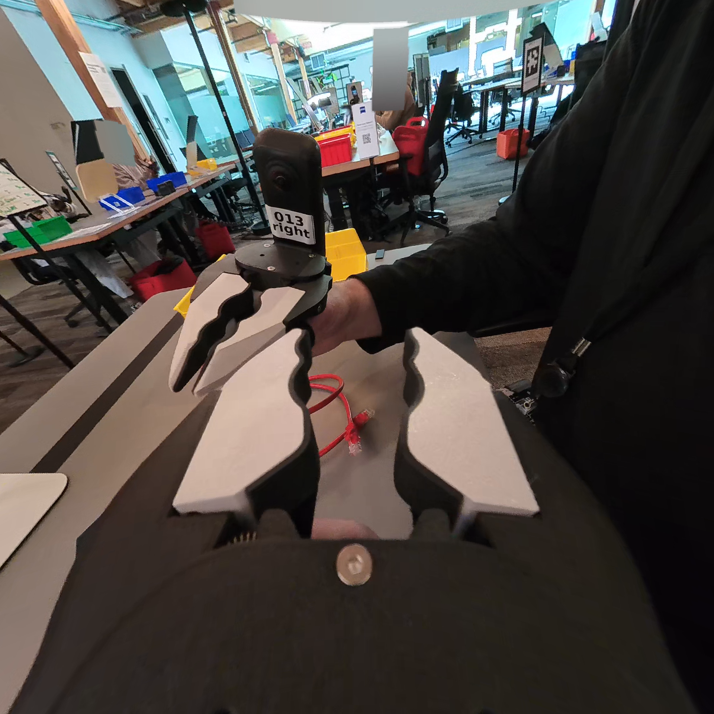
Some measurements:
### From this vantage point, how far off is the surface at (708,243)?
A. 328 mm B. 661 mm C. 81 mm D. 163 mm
D

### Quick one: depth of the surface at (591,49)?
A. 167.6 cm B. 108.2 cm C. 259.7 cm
A

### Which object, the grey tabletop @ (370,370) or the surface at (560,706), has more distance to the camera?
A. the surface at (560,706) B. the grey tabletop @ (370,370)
B

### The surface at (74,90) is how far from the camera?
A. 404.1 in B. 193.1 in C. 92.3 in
B

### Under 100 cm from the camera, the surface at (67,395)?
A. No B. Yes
B

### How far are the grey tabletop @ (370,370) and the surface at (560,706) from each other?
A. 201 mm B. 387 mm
B

